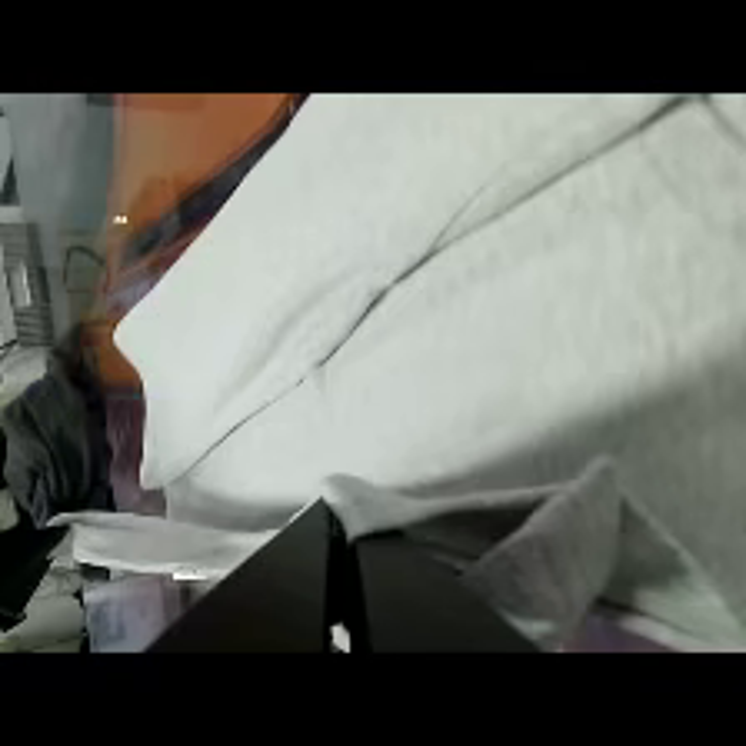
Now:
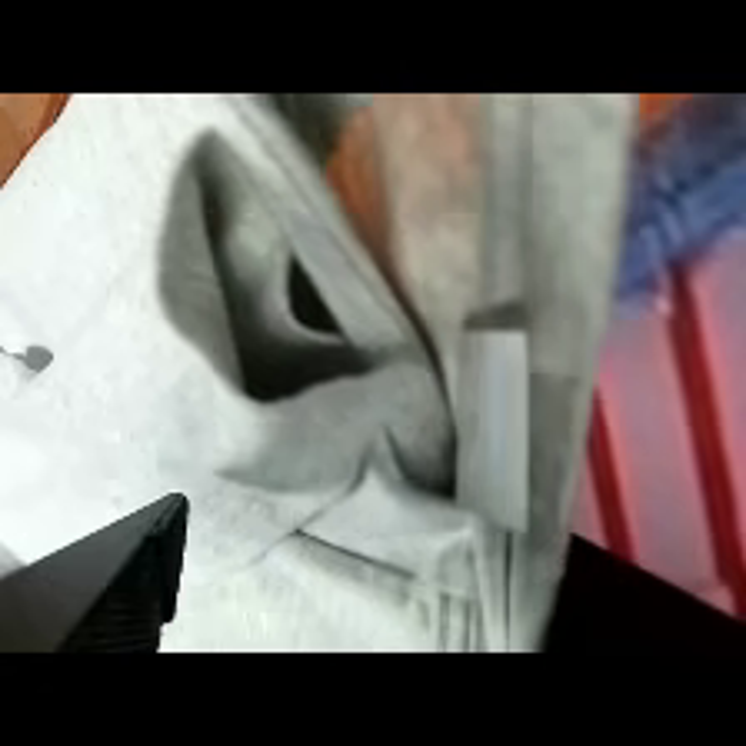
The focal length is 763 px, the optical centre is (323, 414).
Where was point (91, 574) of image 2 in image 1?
on the gripper
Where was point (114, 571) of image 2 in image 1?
on the gripper
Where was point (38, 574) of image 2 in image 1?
on the gripper
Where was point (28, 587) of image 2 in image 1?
on the gripper
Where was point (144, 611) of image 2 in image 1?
on the gripper
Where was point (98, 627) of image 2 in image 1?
on the gripper
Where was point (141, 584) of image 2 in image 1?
on the gripper
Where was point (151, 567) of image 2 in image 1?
on the gripper
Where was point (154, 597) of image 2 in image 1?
on the gripper
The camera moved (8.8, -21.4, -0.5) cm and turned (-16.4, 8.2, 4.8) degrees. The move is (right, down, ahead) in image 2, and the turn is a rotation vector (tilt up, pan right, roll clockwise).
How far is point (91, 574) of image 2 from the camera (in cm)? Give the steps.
Match in image 1: it moves with the camera, so can't triangulate
Depth by eye ≈ 12.2 cm
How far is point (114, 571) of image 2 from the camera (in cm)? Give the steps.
Match in image 1: it moves with the camera, so can't triangulate
Depth by eye ≈ 12.6 cm
